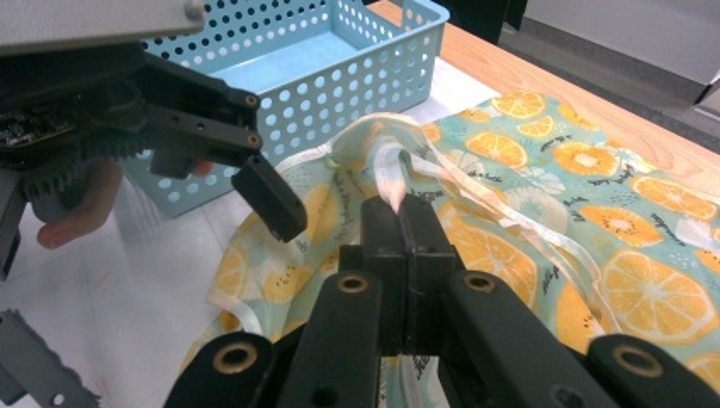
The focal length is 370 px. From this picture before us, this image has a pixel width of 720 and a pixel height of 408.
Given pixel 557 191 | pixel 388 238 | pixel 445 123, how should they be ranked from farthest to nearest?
pixel 445 123 → pixel 557 191 → pixel 388 238

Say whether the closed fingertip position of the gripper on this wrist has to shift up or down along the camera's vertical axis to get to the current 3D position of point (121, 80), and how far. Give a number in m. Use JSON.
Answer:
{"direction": "up", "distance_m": 0.053}

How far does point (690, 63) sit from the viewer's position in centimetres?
124.8

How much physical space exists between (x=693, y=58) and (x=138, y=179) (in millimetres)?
1674

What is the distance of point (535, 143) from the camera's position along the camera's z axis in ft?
1.020

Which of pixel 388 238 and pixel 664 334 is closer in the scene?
pixel 388 238

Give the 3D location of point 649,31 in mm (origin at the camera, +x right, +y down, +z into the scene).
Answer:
(1023, -606, 1293)

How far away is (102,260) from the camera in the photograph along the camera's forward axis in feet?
0.906

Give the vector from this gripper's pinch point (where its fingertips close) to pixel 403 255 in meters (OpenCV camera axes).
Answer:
(0.001, 0.005, -0.031)

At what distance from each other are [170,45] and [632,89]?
158.4cm

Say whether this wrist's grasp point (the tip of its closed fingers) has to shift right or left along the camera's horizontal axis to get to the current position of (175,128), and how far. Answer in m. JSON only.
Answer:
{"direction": "left", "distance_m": 0.084}

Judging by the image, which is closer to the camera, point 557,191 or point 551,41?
point 557,191

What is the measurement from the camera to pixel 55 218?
167mm

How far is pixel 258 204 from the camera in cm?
17.4

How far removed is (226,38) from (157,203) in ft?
0.762

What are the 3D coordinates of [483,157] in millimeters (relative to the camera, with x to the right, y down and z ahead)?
(98, -37, 292)

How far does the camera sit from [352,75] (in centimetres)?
29.5

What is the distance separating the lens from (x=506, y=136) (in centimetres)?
31.6

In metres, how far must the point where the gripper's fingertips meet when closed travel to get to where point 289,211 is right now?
0.069

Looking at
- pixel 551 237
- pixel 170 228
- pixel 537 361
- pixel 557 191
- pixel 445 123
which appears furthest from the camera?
pixel 445 123

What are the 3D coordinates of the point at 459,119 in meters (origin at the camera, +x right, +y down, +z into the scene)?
(0.090, -0.075, 0.331)

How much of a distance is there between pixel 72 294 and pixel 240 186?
185 mm

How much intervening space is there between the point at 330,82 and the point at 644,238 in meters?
0.235

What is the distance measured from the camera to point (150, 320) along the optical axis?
24.3cm

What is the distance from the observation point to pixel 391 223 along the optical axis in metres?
0.097

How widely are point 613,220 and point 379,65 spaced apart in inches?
8.00

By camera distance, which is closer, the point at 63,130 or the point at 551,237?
the point at 63,130
